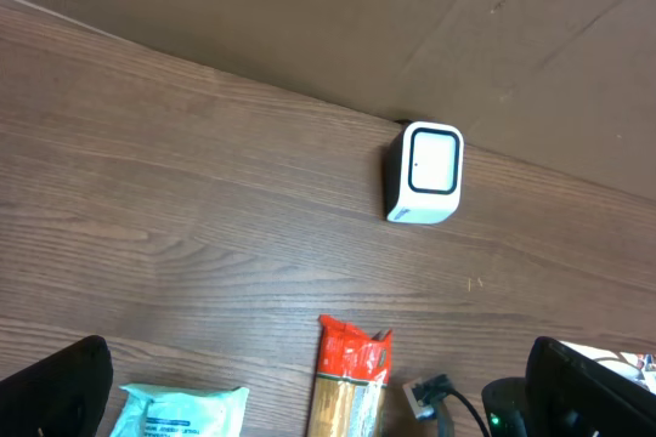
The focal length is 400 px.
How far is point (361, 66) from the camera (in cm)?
52.9
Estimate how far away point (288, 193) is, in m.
0.538
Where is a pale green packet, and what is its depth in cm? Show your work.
Location: (167, 412)
Opposite edges: (123, 410), (244, 410)
Size in pixels = 244 - 123 = 121 px
Real size ≈ 12.5 cm
Distance from the camera = focal length * real size / size in pixels = 400 * 12.5 / 121 = 41.3 cm
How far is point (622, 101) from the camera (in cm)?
50.9
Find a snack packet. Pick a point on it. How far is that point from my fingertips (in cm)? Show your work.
Where the fingertips would meet: pixel (310, 359), depth ≈ 9.5 cm
Snack packet: pixel (355, 356), depth ≈ 48.8 cm
Forward = object depth - fingertip depth = 48.8 - 9.5 = 39.3 cm
Right of the fingertips ≈ 5.2 cm
Down from the fingertips ≈ 13.5 cm
Straight-line distance = sqrt(forward^2 + right^2 + down^2) = sqrt(39.3^2 + 5.2^2 + 13.5^2) = 41.9 cm
